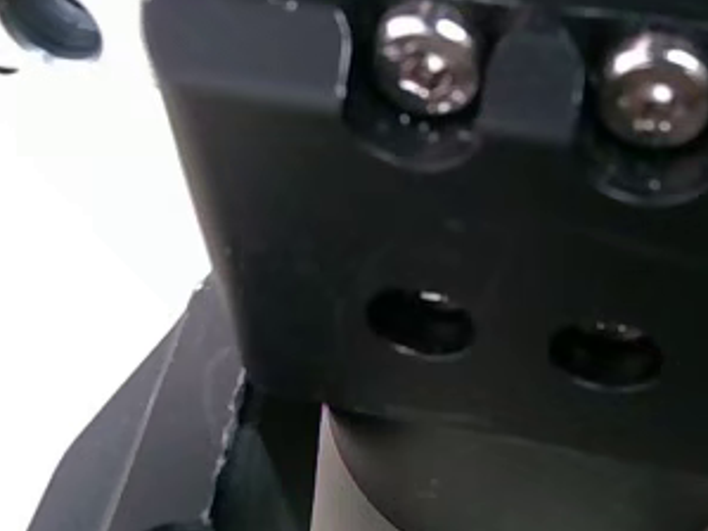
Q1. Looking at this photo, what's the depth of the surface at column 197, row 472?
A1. 64 mm

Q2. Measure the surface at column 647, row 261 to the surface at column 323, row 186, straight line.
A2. 18 mm

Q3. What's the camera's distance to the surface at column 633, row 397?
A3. 56 mm

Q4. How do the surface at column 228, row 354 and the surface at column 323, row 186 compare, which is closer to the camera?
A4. The surface at column 323, row 186

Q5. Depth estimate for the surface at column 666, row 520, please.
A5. 83 mm

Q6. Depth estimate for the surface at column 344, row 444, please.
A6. 89 mm

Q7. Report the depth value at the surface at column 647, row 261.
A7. 50 mm

